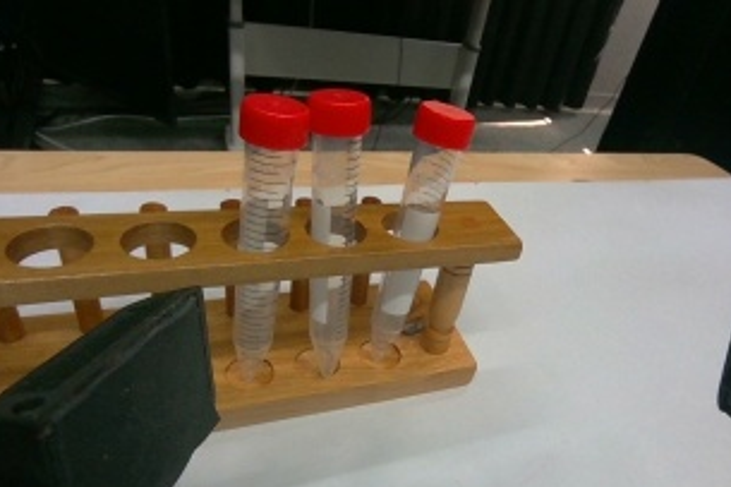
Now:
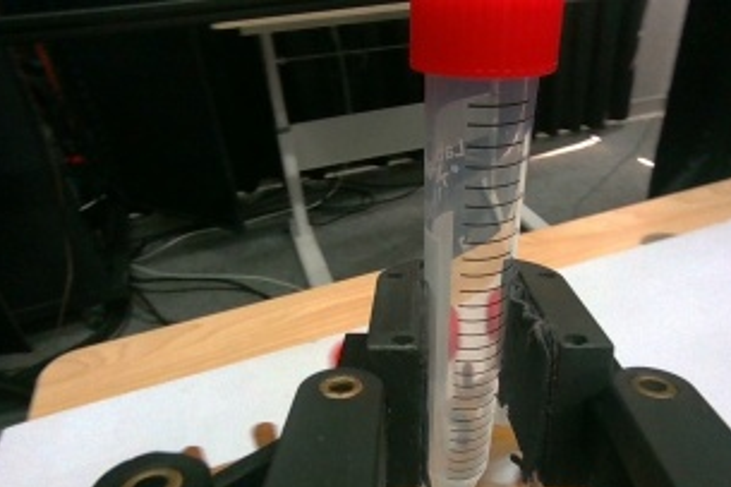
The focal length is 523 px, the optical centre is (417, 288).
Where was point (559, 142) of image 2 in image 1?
[513, 116]
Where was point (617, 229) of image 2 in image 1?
[550, 169]
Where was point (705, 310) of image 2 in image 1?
[613, 243]
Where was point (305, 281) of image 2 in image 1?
hidden
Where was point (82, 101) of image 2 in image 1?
out of view
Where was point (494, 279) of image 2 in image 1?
moved
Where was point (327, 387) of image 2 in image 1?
on the gripper
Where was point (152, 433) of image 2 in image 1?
hidden
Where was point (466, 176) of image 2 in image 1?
moved
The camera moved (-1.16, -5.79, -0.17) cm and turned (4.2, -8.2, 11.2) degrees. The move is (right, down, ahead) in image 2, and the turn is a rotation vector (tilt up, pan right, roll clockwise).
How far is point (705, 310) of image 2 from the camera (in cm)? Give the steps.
In image 1: (613, 243)
Lens distortion: small
Corrected for the turn = (613, 243) rotated by (-4.2, 8.2, -11.2) degrees = (692, 233)
Parallax in y = 233 - 310 = -77 px
Pixels from centre = 233 - 288 = -55 px
Depth = (focal length * move down - pixels from centre * move ahead) / parallax = (523 * (-5.79) - (-55) * (-0.17)) / (-77) = (-3028.17 - 9.35) / (-77) = -3037.52 / (-77) = 39.4 cm
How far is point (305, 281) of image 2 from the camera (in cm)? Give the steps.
In image 1: hidden, so can't triangulate
Estimated depth: about 157.7 cm
